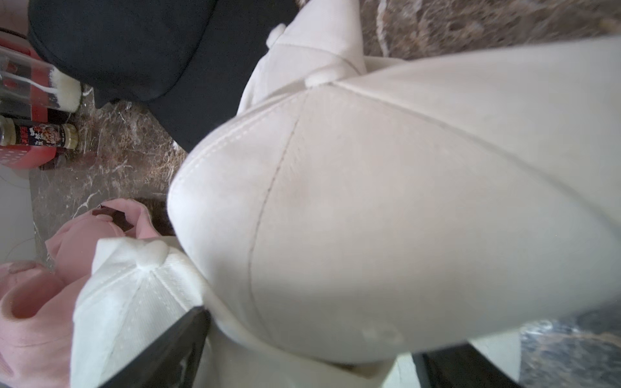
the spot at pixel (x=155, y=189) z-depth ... 268mm
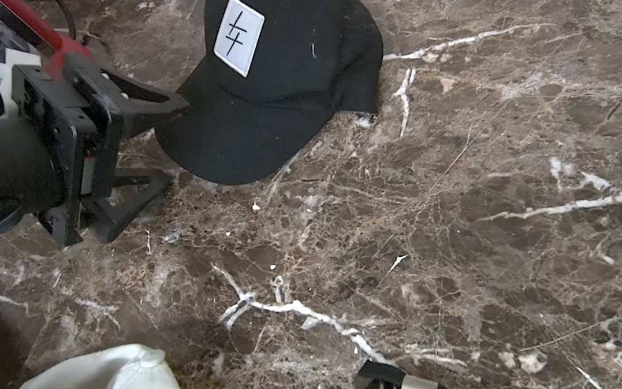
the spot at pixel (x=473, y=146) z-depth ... 297mm
